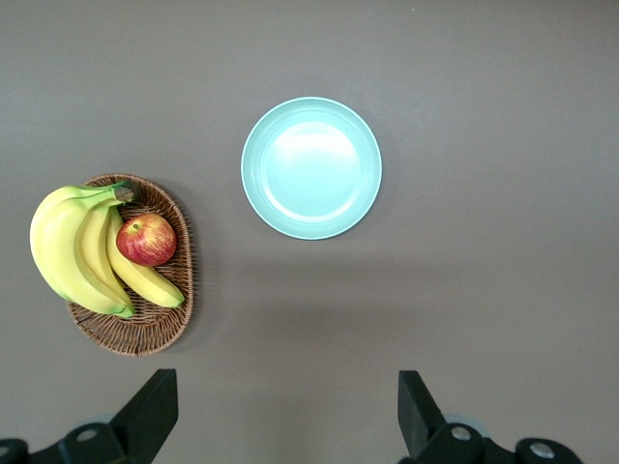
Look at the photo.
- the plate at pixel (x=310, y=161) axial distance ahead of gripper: 15.3 in
